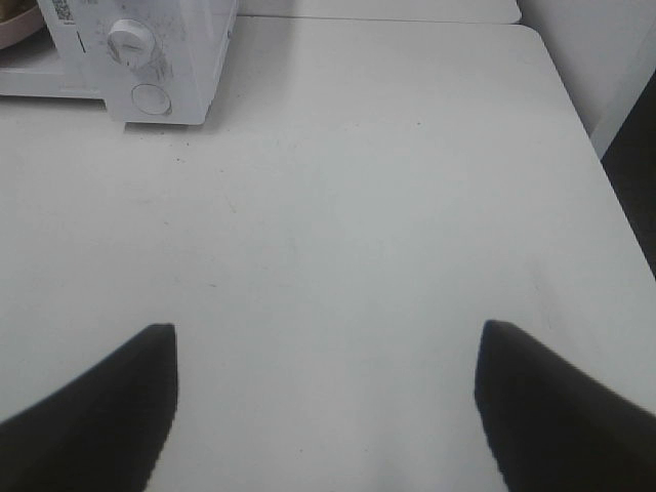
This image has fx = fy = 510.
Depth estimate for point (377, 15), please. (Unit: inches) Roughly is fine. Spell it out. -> Twenty-seven inches.
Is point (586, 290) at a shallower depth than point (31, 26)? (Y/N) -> Y.
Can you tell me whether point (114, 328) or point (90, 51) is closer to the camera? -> Point (114, 328).
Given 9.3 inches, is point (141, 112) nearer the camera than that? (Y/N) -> N.
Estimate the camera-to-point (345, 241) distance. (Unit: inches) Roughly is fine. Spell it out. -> Seventeen inches.
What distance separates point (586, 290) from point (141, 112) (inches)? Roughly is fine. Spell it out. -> Seventeen inches.
